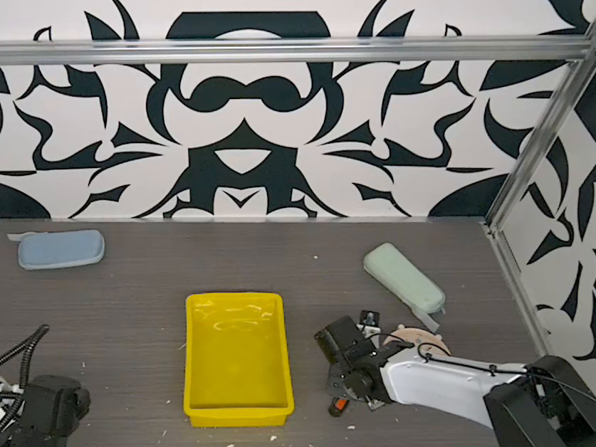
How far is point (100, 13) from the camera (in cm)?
92.1
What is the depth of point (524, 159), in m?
1.134
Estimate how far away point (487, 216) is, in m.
1.275
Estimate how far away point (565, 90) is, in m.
1.007
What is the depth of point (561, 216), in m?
1.055
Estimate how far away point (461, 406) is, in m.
0.580
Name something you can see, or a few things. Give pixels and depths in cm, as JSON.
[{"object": "green pencil case", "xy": [416, 291], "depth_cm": 108.5}, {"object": "yellow plastic bin", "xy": [237, 371], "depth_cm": 100.4}]
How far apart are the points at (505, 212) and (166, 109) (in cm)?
79.3
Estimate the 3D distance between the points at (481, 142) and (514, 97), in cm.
10.8
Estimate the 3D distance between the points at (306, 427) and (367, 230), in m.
0.529
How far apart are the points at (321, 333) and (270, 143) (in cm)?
49.0
